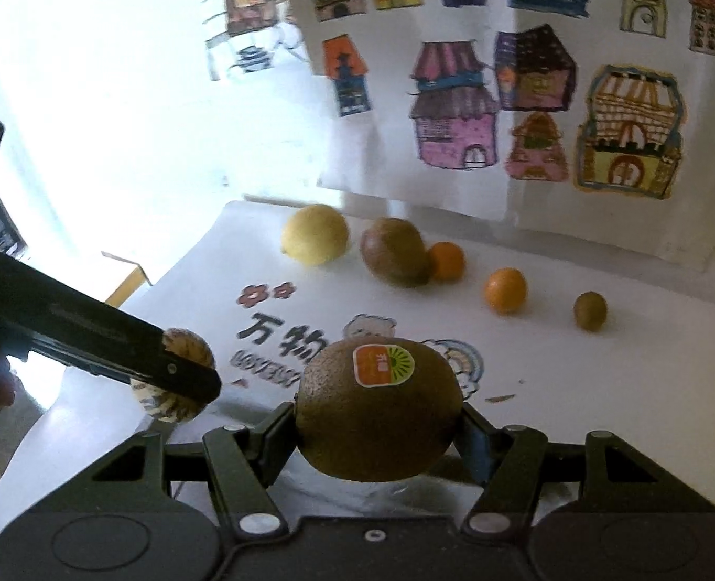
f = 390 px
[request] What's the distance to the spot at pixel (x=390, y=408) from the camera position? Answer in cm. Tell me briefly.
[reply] Estimated at 11.3 cm.
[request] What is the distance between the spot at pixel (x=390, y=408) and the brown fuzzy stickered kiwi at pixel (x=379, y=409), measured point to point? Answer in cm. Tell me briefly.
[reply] Just about 0.3 cm.
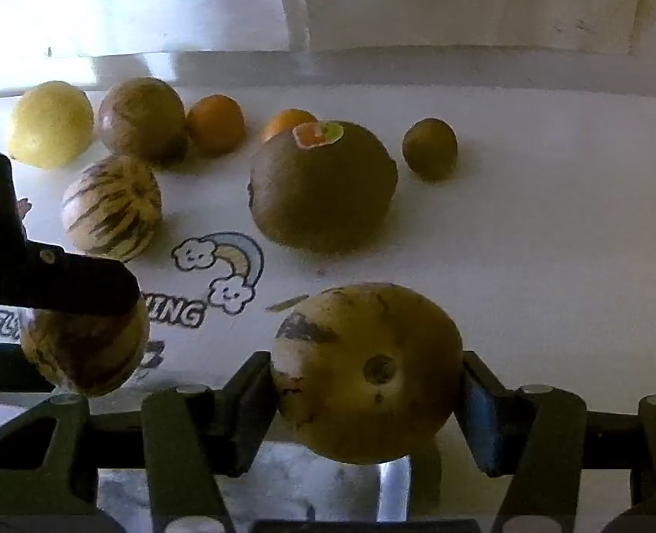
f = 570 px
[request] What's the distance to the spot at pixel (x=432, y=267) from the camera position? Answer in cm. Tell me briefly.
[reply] Estimated at 24.4 cm.
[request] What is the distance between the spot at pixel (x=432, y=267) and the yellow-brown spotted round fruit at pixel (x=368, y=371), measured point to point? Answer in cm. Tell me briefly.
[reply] Just about 13.3 cm.
